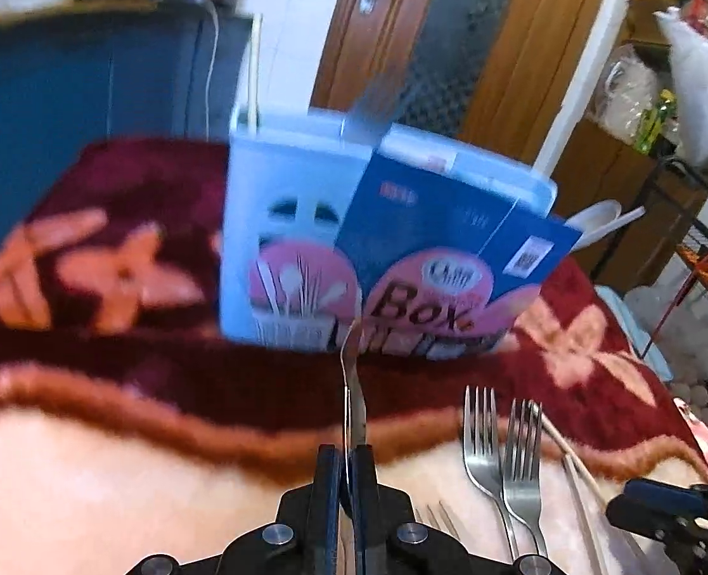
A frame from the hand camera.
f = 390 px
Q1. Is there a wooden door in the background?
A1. Yes, there is a brown wooden door in the background.

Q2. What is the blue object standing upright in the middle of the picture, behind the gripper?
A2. It is a light blue box with a darker blue and pink printed label.

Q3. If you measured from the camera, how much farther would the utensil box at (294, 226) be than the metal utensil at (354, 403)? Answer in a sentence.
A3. The utensil box at (294, 226) is farther from the camera than the metal utensil at (354, 403) by 3 cm.

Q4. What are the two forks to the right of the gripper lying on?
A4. The patterned blanket

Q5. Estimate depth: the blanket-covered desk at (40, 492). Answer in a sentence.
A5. The blanket-covered desk at (40, 492) has a depth from the camera of 10 cm.

